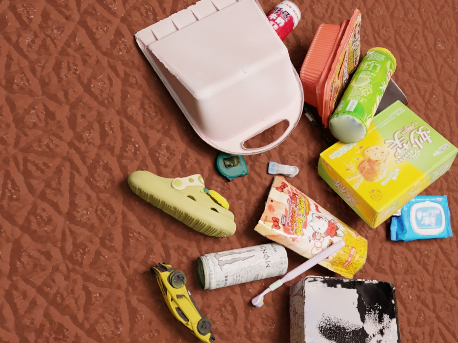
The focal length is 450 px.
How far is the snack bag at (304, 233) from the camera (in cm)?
81.2
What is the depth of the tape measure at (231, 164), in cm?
79.4
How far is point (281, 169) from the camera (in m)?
0.82
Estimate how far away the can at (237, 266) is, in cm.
76.0
